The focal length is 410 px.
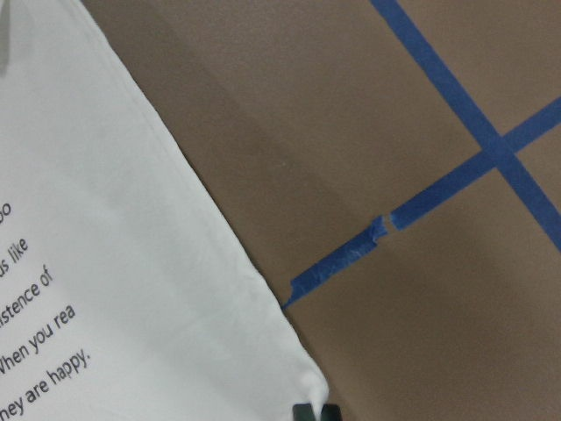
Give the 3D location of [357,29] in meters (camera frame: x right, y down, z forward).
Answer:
(0.038, -0.090, 0.204)

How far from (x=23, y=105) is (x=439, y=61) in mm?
228

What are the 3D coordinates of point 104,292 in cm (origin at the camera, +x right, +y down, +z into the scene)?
(-9.6, 4.5, 21.9)

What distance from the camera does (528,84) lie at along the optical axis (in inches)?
7.41

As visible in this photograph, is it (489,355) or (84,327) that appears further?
(84,327)

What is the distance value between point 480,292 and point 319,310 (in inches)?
3.02

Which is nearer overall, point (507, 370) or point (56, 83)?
point (507, 370)

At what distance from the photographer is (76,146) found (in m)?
0.224

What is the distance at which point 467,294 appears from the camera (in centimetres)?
19.2

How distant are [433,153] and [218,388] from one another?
15.7cm

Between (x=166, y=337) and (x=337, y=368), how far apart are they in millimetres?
90

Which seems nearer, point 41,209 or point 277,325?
point 277,325

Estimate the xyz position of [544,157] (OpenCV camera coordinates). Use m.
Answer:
(0.121, -0.024, 0.186)

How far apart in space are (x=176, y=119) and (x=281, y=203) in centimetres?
7.4

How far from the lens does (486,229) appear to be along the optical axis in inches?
7.52

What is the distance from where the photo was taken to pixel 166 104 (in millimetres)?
221

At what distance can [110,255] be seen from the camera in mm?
219

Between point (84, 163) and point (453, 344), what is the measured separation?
0.697ft

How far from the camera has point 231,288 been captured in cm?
20.3

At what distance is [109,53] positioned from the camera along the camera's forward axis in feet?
0.733

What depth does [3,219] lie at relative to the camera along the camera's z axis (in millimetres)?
233
